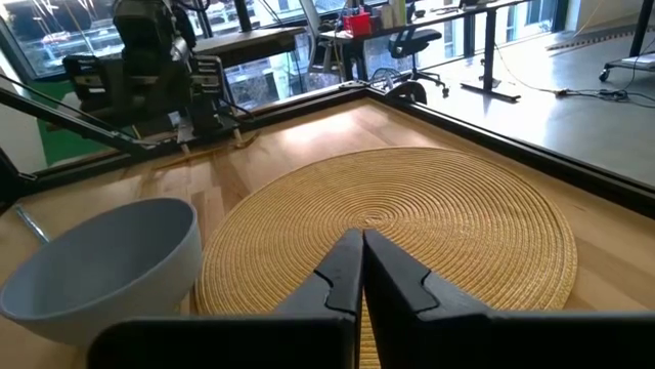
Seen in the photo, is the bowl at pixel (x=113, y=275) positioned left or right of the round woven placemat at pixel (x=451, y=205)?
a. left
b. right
a
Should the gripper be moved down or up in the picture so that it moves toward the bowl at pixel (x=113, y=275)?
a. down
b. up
a
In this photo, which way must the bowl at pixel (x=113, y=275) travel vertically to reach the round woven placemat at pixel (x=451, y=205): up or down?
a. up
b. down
a
